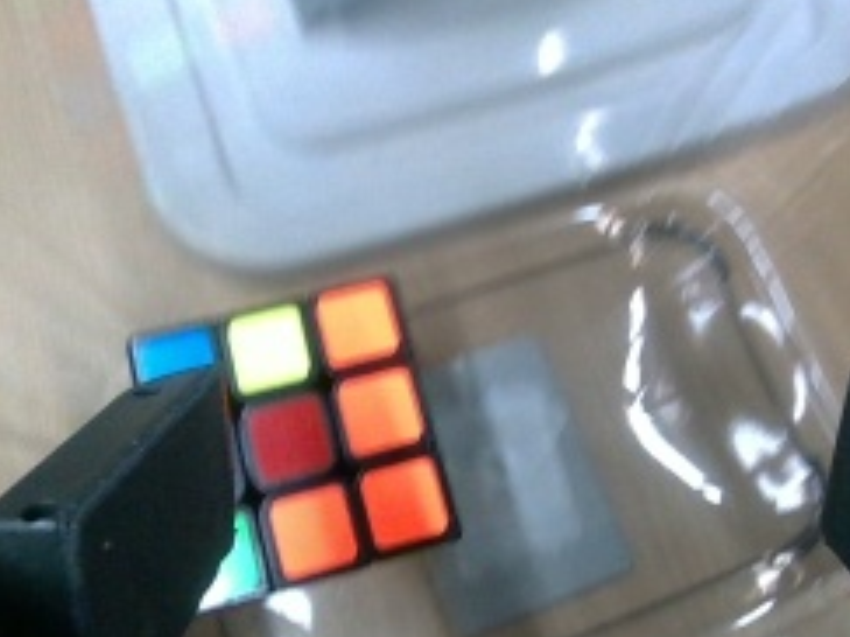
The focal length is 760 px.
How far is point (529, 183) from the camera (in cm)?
23.0
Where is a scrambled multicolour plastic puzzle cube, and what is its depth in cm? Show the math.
Pixel: (344, 502)
Endpoints: (258, 310), (328, 574)
Size in pixels = sqrt((328 - 258)**2 + (574 - 310)**2) = 273 px
Actual size ~ 6.2 cm
Distance from the camera = focal length * actual size / size in pixels = 760 * 6.2 / 273 = 17.3 cm
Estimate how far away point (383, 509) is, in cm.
17.0
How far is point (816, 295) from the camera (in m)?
0.226
